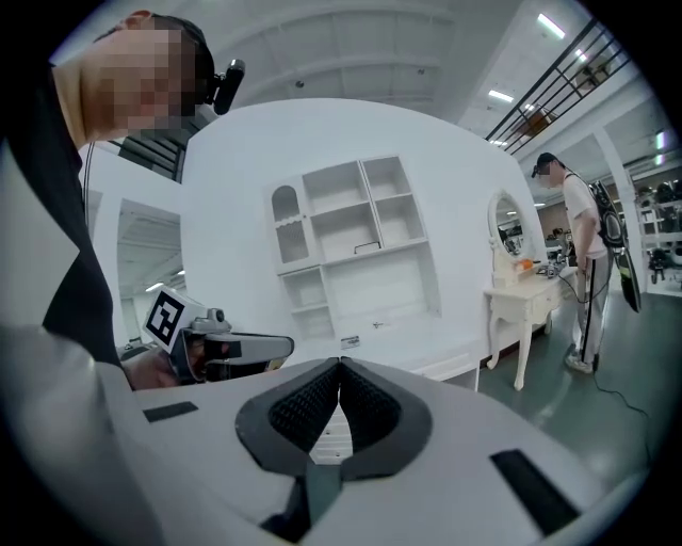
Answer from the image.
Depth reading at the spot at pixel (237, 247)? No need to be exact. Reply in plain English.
Around 123 cm.
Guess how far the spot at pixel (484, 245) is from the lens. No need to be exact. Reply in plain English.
The camera is 111 cm from the spot at pixel (484, 245).
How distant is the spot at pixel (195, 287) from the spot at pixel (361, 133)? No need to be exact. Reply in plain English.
About 217 cm.
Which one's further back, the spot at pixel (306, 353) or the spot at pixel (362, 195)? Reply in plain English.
The spot at pixel (362, 195) is the more distant one.
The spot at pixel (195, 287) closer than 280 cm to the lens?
Yes.
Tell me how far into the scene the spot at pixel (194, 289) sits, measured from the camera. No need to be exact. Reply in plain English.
129 cm.
